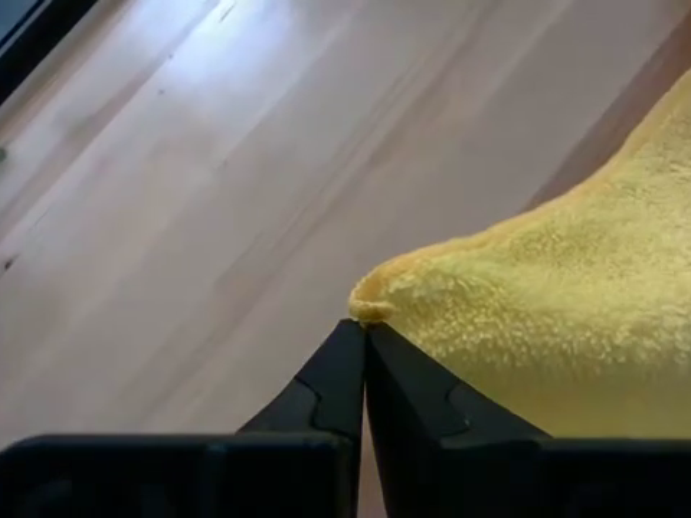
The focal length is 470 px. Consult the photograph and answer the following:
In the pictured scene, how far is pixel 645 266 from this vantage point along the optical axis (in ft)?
0.487

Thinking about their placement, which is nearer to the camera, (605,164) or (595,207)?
(595,207)

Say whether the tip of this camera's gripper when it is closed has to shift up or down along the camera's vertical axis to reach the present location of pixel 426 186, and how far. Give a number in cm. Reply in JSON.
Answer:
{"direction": "up", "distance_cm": 5.2}

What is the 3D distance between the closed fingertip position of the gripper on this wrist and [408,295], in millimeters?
23

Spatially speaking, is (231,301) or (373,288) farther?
(231,301)

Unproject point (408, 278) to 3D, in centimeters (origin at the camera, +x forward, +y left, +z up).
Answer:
(12.9, -1.7, -0.5)

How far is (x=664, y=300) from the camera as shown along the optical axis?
140 mm

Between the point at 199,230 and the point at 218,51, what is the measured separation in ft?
0.370

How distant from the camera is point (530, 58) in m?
0.213

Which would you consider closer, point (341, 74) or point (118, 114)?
point (341, 74)

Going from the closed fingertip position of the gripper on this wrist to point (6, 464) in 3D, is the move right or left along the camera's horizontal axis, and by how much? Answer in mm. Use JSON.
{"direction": "left", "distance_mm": 30}

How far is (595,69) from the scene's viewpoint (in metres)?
0.203

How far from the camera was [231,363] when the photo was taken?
7.98 inches

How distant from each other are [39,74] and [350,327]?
0.326 meters

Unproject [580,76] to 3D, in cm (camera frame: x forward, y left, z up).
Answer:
(20.3, -10.1, 7.8)

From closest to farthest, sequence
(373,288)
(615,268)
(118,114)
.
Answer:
1. (373,288)
2. (615,268)
3. (118,114)

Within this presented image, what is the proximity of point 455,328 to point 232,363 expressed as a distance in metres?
0.110

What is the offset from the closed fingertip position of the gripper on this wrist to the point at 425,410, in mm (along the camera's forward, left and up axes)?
(-45, -5, -1)

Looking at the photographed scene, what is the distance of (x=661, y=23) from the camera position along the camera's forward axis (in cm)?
20.1

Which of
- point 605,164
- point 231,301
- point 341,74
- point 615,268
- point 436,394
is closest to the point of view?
point 436,394

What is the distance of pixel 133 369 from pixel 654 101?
253 millimetres

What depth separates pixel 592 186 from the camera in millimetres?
169

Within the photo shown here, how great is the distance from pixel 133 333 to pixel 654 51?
0.263 metres

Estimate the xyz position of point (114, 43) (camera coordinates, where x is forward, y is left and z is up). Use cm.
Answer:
(29.5, 15.0, 13.9)

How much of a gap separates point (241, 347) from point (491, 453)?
0.170 m

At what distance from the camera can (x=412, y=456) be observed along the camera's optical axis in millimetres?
67

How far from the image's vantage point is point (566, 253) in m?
0.154
